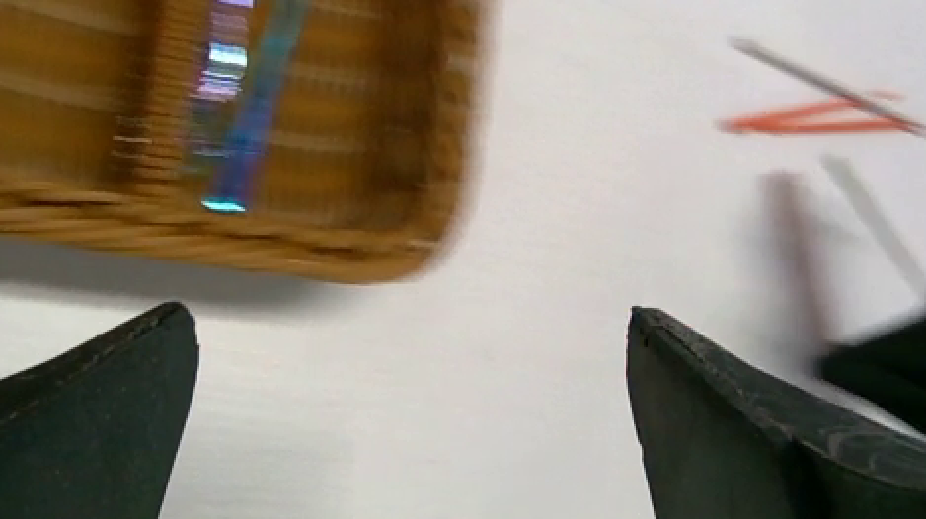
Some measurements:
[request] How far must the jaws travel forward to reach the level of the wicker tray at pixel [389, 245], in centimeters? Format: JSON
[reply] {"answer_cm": 7.5}
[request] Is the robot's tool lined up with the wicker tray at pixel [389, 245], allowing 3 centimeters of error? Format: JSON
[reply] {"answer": false}
